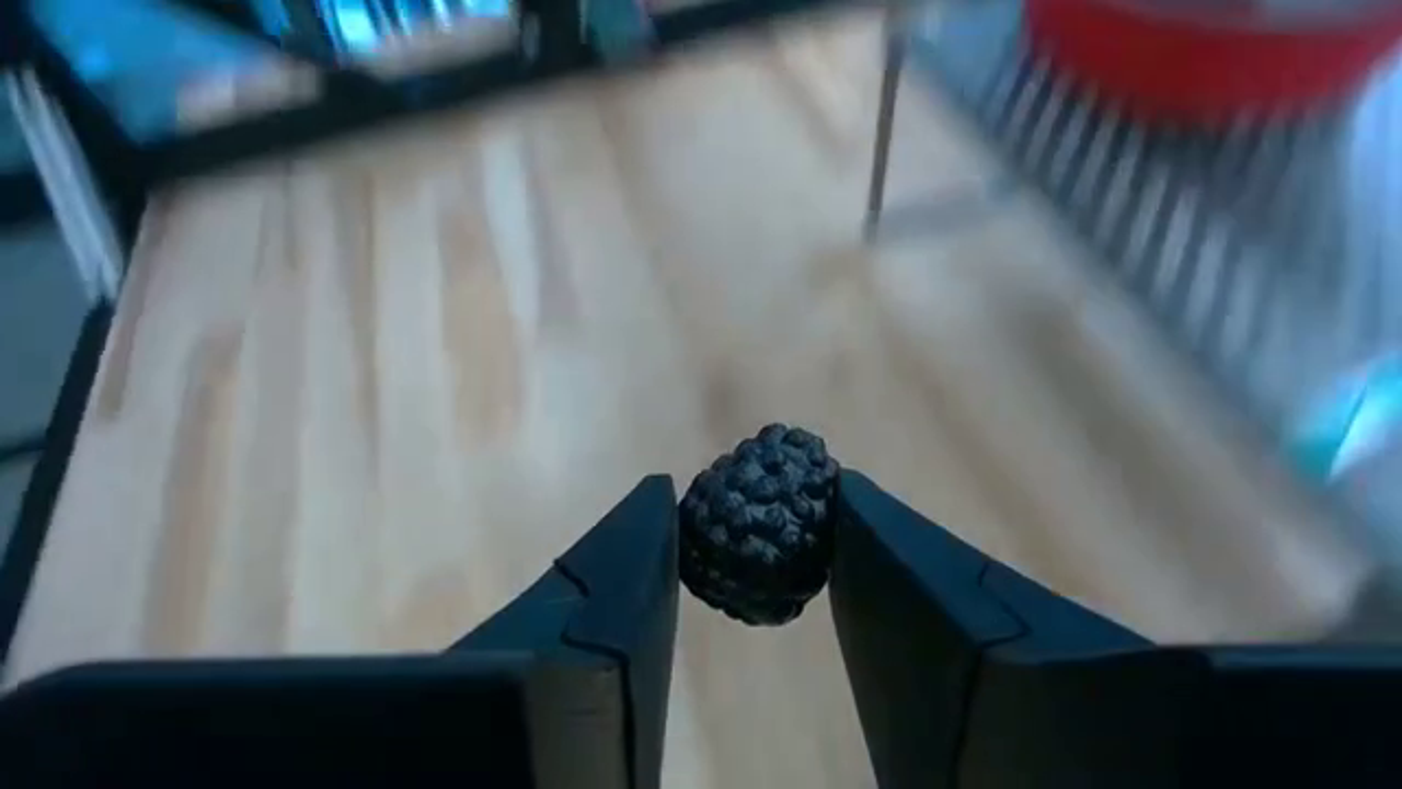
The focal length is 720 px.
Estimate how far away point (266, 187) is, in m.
0.567
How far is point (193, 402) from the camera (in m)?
0.436
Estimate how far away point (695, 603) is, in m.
0.327
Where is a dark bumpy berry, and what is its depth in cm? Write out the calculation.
Pixel: (759, 522)
Opposite edges: (748, 623), (765, 426)
Apparent span = √((765 - 748)² + (623 - 426)²) = 198 px
Actual span ≈ 2.8 cm
Depth = focal length · actual span / apparent span = 720 · 2.8 / 198 = 10.2 cm
